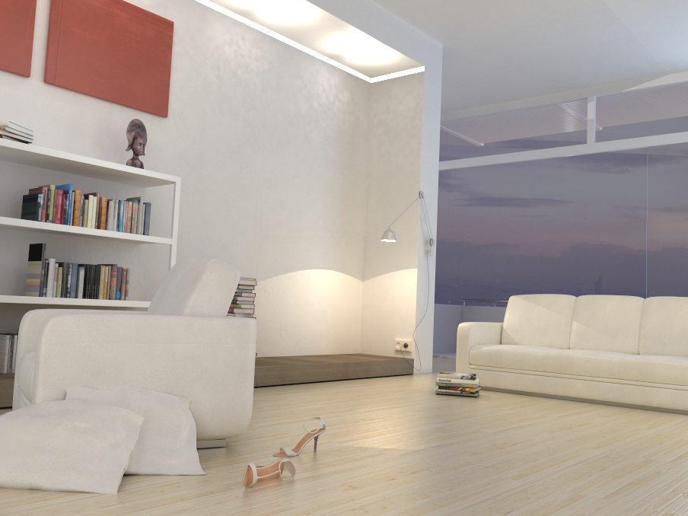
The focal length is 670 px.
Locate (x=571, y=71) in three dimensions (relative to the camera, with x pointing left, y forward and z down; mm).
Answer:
(-2718, 8022, -2229)

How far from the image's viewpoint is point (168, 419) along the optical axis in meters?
2.69

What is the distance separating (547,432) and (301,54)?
4.47 m

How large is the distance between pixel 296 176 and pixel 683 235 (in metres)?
4.57

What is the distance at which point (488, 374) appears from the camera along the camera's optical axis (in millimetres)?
5727

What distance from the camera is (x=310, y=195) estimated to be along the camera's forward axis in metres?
6.77

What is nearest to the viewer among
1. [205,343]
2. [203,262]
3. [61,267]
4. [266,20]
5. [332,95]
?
[205,343]

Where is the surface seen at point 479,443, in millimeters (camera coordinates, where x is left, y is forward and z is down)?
(-679, 3378, 926)

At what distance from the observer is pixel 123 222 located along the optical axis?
4699mm

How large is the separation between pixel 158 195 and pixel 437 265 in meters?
8.66

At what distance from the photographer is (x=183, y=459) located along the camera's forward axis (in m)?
2.58

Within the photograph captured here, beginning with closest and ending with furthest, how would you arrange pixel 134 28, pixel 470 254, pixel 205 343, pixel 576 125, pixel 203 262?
1. pixel 205 343
2. pixel 203 262
3. pixel 134 28
4. pixel 576 125
5. pixel 470 254

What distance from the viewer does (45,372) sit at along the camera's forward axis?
8.37 ft

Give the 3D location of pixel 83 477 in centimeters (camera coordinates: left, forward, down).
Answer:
(87, 226, 73)

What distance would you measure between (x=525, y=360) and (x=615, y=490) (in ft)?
9.83

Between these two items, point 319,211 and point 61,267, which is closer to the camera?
point 61,267

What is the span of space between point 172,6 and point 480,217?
9011mm

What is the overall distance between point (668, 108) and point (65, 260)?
7849mm

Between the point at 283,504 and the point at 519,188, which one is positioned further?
the point at 519,188

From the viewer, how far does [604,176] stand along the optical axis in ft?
44.3

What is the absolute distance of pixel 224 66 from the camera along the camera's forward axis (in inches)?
233

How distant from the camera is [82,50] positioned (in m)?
4.87

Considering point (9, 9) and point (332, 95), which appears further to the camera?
point (332, 95)
